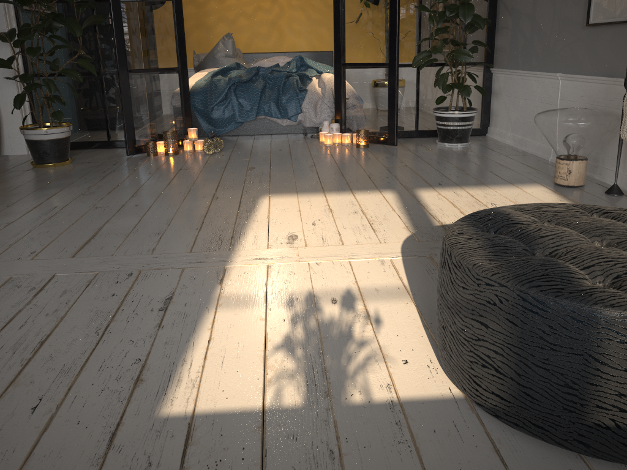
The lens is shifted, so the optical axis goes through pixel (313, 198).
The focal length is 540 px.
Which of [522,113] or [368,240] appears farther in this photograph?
[522,113]

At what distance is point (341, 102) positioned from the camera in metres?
4.71

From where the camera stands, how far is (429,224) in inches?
97.9

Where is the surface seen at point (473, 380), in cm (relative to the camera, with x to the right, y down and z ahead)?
(35, 40, 118)

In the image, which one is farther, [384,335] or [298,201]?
[298,201]

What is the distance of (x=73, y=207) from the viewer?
291 cm

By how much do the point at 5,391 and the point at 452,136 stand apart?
3.72 m

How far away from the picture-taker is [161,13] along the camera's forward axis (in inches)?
170

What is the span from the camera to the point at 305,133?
16.8ft

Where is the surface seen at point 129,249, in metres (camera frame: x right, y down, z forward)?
(-0.77, 0.22, 2.25)

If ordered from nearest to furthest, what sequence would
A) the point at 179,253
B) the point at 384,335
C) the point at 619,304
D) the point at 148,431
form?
the point at 619,304 < the point at 148,431 < the point at 384,335 < the point at 179,253

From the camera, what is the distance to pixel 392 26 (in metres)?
4.22

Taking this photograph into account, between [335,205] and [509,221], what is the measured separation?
58.2 inches

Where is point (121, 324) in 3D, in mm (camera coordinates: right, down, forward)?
(-580, 381, 1637)

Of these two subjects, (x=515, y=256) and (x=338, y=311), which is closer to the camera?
(x=515, y=256)

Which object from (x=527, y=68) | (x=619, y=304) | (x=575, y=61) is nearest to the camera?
(x=619, y=304)

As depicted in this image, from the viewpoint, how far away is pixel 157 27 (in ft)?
14.2

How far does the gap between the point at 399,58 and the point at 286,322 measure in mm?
3555

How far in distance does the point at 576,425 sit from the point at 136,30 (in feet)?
13.3

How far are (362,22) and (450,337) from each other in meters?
3.62

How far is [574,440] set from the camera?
1037mm

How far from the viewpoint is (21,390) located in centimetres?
132

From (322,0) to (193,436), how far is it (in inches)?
262
